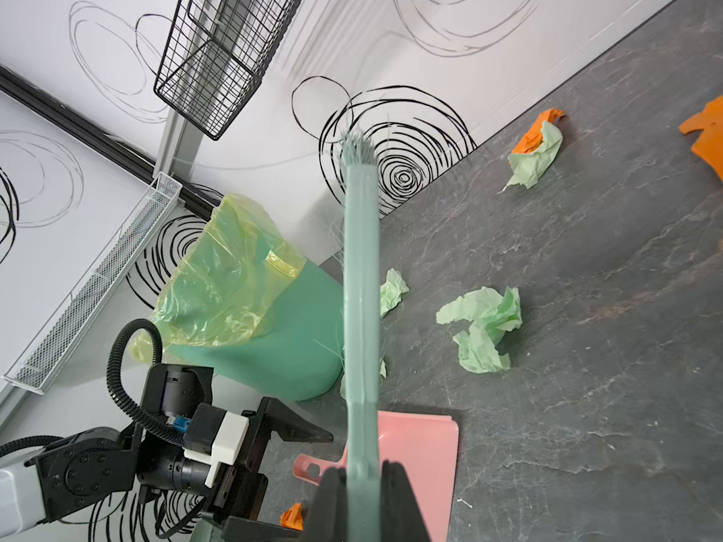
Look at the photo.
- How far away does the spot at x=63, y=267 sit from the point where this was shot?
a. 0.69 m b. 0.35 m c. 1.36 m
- a.
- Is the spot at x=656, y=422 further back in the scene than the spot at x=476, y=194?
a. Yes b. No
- b.
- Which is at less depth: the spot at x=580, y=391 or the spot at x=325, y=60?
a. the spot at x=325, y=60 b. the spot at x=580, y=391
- b.
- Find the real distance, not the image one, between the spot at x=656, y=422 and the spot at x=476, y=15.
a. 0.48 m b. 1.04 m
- a.
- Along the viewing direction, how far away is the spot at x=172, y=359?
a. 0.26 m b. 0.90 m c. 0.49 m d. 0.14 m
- c.
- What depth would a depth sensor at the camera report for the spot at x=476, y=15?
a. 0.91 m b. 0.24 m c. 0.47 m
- c.
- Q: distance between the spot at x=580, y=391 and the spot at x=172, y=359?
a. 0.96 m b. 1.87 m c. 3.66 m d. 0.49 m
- d.
